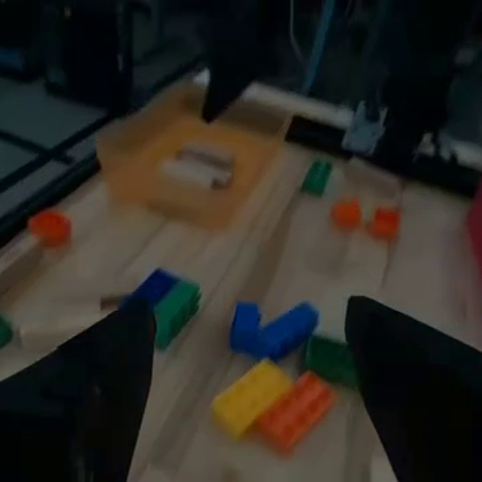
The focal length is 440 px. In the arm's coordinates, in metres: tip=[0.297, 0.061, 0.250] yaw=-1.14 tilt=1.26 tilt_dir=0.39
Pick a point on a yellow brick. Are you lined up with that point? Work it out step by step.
Yellow brick: at (263, 386)
Spot straight below the gripper: below the image
Gap right in the image ≈ 0.057 m
Gap up in the image ≈ 0.134 m
Image right, in the arm's axes = (cos(yaw), sin(yaw)) = (cos(-1.14), sin(-1.14)) = (0.418, -0.909)
Image up, in the arm's axes = (-sin(yaw), cos(yaw)) = (0.909, 0.418)
Move = gap right * image right + gap up * image up = 0.057 * (0.418, -0.909) + 0.134 * (0.909, 0.418) = (0.146, 0.004) m
Target = tip + move = (0.297, 0.061) + (0.146, 0.004) = (0.443, 0.065) m
Length of the move = sqrt(0.146^2 + 0.004^2) = 0.146 m
Lined up (within 0.02 m)? 0.146 >= 0.02, so no
